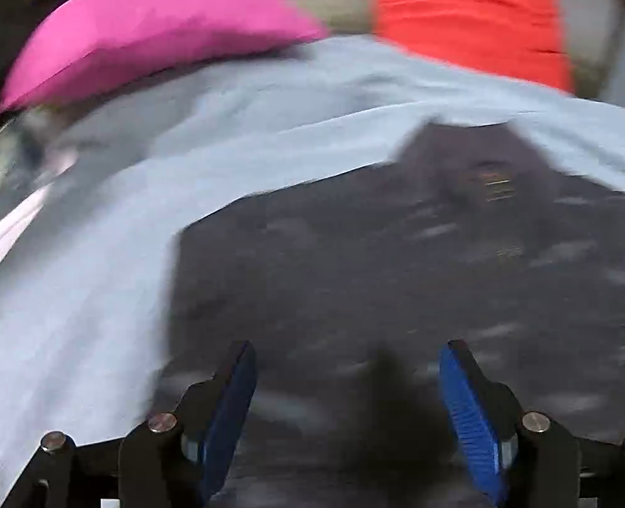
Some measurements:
**Question:** Estimate depth: the dark jacket seen at (473, 270).
(1) 196.2 centimeters (2) 48.9 centimeters (3) 97.9 centimeters (4) 24.4 centimeters
**Answer:** (4)

**Question:** Estimate depth: the grey sheet seen at (65, 320).
(1) 26.4 centimeters (2) 38.5 centimeters
**Answer:** (1)

**Question:** Estimate depth: the spot at (522, 365).
(1) 19.2 centimeters (2) 33.5 centimeters
**Answer:** (1)

**Question:** Estimate depth: the spot at (317, 126).
(1) 64.6 centimeters (2) 41.4 centimeters (3) 26.5 centimeters
**Answer:** (2)

**Question:** Estimate depth: the spot at (56, 31).
(1) 9.2 centimeters (2) 31.1 centimeters (3) 20.7 centimeters (4) 13.8 centimeters
**Answer:** (2)

**Question:** Estimate depth: the spot at (40, 93).
(1) 19.3 centimeters (2) 32.9 centimeters
**Answer:** (2)

**Question:** Any idea how far the dark jacket seen at (473, 270) is from the grey sheet seen at (65, 320)?
(1) 21.1 centimeters (2) 31.6 centimeters
**Answer:** (2)

